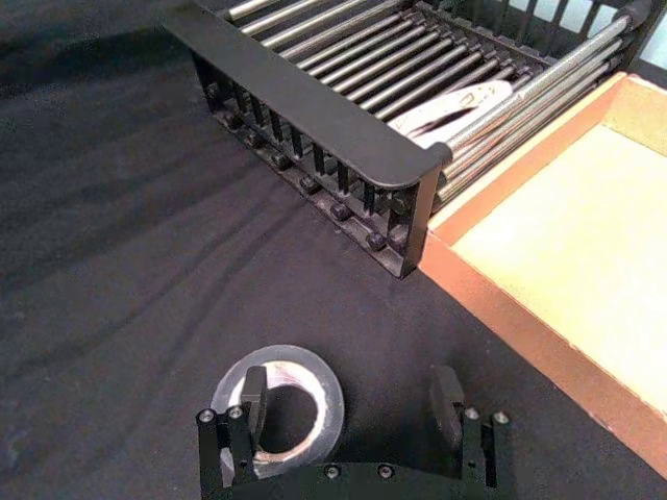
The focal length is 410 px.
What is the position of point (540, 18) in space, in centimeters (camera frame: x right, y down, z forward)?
(16.2, -18.9, 32.2)

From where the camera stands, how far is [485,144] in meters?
0.21

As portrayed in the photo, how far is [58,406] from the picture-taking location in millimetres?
209

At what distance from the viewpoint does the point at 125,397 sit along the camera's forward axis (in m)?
0.21

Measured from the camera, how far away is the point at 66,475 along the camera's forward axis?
0.625ft

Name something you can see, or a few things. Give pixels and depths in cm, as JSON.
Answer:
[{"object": "brown box", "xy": [500, 301], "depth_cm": 19.8}, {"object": "silver tape", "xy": [301, 365], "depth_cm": 19.1}, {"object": "cloth", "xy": [125, 261], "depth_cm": 25.8}]

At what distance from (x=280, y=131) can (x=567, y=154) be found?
0.20 metres

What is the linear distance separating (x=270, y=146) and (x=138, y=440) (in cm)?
20.6

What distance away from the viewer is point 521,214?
0.837 ft

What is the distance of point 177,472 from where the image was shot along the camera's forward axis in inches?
7.39

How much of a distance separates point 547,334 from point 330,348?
104mm

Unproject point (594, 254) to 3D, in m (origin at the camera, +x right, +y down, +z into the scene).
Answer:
(0.150, -0.001, 0.236)

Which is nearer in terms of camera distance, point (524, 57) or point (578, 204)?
point (578, 204)

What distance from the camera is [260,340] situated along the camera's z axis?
8.74 inches

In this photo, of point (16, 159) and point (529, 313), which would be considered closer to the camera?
point (529, 313)

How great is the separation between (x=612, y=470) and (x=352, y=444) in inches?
4.46

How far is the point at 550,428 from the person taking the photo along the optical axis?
7.39 inches

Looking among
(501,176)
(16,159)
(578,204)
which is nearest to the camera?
(501,176)
